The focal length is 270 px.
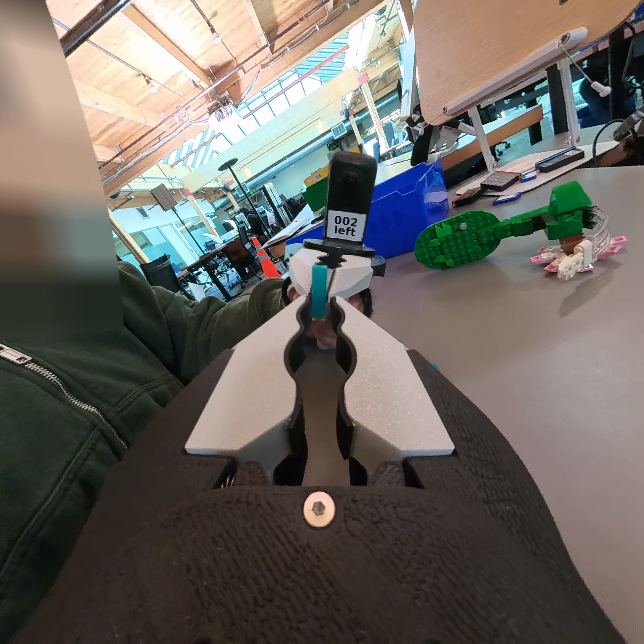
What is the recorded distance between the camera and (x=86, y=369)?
0.254 metres

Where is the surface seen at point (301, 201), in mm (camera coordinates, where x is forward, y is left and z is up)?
(4318, 330, 1922)

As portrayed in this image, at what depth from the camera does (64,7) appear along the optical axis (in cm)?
270.7

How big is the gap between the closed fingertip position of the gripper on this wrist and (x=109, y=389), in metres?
0.235

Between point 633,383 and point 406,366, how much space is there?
156mm

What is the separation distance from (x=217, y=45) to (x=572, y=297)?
6.509m

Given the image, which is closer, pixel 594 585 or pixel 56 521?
pixel 594 585

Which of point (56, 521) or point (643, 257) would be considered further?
point (643, 257)

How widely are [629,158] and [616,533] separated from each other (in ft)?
2.001

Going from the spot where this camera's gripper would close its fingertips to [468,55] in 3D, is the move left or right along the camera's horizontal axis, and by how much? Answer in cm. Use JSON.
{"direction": "right", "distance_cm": 26.0}

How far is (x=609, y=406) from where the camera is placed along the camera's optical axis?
0.144 m

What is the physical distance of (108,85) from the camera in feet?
13.211

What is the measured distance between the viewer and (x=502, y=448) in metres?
0.064

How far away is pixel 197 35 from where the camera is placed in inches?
158.78

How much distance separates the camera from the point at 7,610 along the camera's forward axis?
14.2 centimetres

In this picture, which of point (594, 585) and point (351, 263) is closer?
point (594, 585)

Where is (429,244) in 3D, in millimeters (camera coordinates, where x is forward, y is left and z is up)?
(335, -133, 96)

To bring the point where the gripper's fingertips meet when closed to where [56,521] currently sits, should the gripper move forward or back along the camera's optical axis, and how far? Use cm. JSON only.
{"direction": "forward", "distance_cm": 2.2}

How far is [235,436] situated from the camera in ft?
0.220

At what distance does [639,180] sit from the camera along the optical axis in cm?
31.0

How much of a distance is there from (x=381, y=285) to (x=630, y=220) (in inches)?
10.13

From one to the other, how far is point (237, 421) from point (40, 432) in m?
0.225

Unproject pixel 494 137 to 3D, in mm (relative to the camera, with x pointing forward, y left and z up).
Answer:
(653, -417, 446)

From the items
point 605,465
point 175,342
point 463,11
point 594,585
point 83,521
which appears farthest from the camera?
point 463,11

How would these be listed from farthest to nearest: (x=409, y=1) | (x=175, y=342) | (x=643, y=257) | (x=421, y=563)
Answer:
(x=409, y=1) > (x=175, y=342) > (x=643, y=257) > (x=421, y=563)

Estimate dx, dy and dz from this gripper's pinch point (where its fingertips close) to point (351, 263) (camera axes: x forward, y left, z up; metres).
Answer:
(0.048, -0.022, 0.030)
